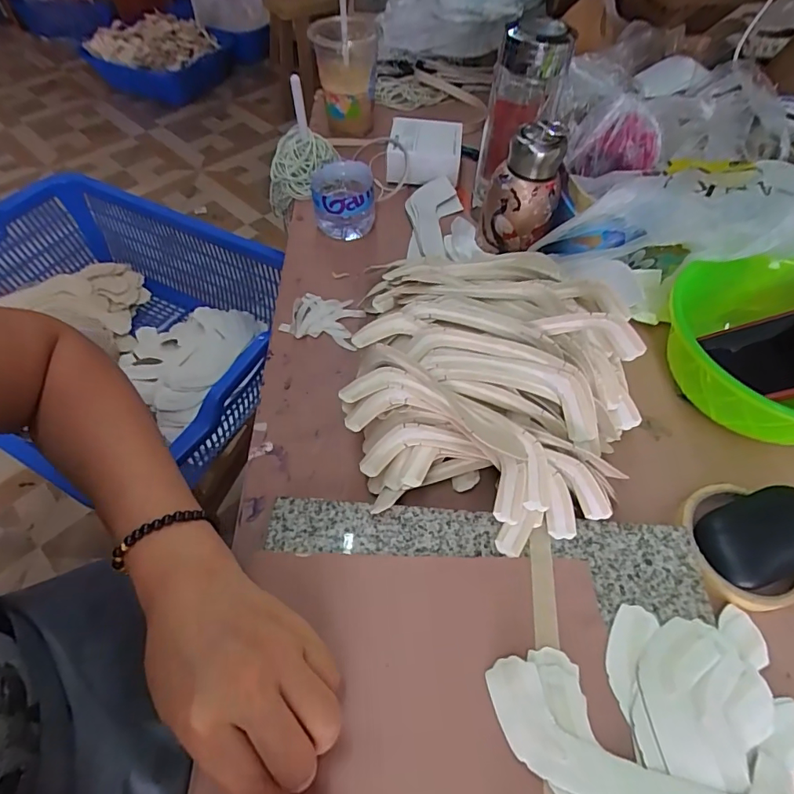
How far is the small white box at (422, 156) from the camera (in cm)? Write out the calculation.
Opposite edges: (386, 153), (461, 153)
Physical size ≈ 9.8 cm
Apparent size = 461 - 386 = 75 px
Focal length ≈ 470 px
Depth = focal length × physical size / apparent size = 470 × 9.8 / 75 = 61.4 cm
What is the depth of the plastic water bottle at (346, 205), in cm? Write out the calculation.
Opposite edges: (343, 160), (343, 241)
Physical size ≈ 9.4 cm
Apparent size = 241 - 160 = 81 px
Depth = focal length × physical size / apparent size = 470 × 9.4 / 81 = 54.5 cm
